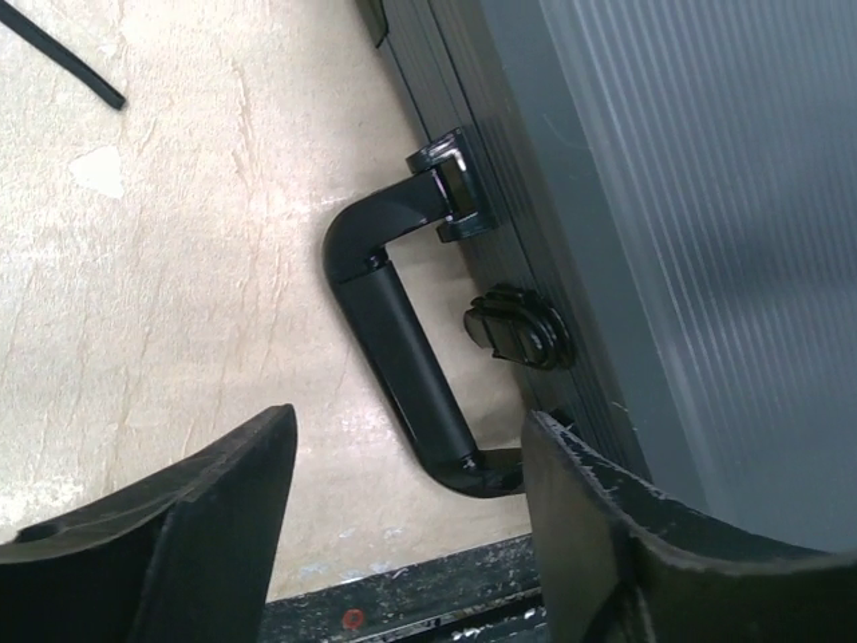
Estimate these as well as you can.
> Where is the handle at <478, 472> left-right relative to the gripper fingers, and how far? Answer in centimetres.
2.5 centimetres to the right
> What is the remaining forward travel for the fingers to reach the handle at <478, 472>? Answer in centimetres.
approx. 3.8 centimetres
